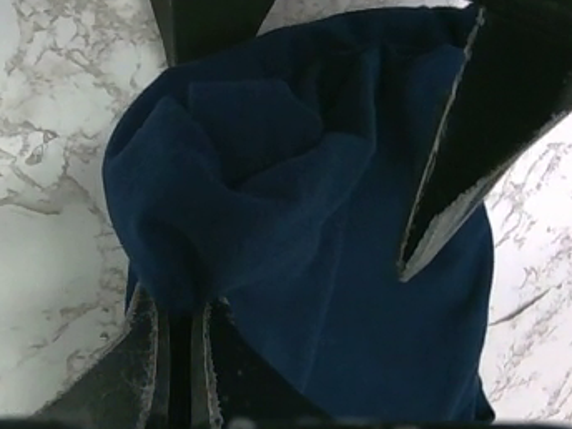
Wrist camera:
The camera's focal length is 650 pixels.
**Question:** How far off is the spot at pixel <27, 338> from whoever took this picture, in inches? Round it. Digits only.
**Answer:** 8

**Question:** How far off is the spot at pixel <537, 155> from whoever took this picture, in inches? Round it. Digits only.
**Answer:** 14

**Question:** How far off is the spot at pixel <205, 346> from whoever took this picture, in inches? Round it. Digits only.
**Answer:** 4

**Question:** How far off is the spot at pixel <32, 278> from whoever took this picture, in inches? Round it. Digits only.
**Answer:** 8

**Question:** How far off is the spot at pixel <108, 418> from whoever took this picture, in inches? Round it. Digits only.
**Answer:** 3

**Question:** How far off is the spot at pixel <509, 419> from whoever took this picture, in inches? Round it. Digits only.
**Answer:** 15

